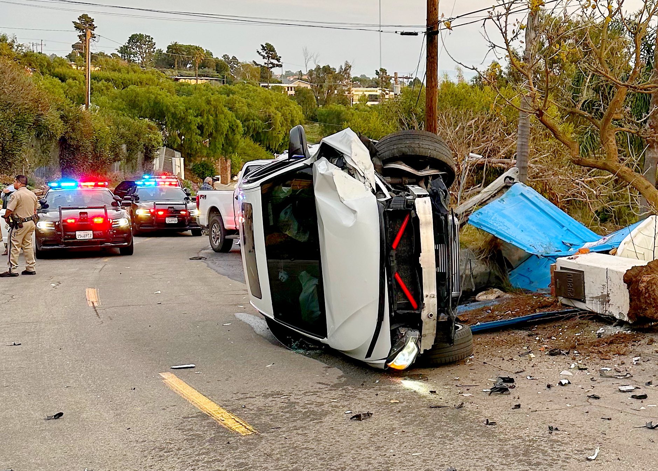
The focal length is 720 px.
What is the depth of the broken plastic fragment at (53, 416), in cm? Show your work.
Opposite edges: (45, 418), (63, 413)
Real size ≈ 15.2 cm
Size in pixels = √((63 - 45)² + (418 - 413)²) = 19 px
Distance = focal length × real size / size in pixels = 720 × 15.2 / 19 = 576.0 cm
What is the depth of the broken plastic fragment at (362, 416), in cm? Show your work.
Opposite edges: (350, 418), (372, 414)
Real size ≈ 17.3 cm
Size in pixels = √((372 - 350)² + (418 - 414)²) = 22 px
Distance = focal length × real size / size in pixels = 720 × 17.3 / 22 = 566.2 cm
